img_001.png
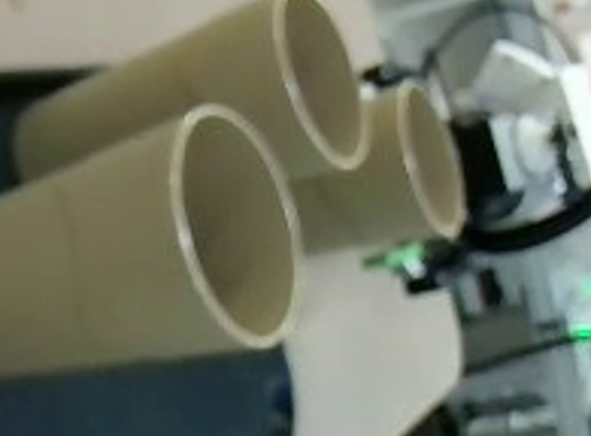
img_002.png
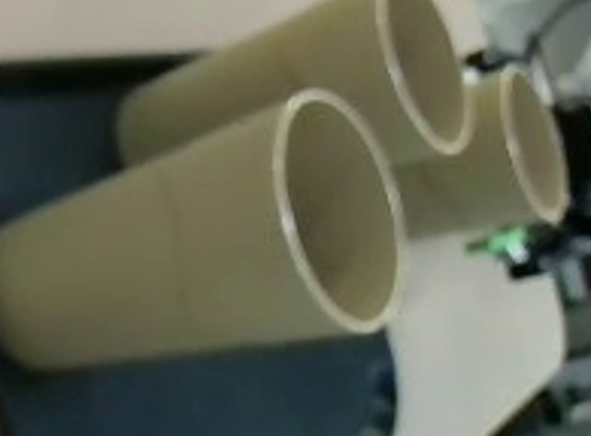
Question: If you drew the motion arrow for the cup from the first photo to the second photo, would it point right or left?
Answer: right

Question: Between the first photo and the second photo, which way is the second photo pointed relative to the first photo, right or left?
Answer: left

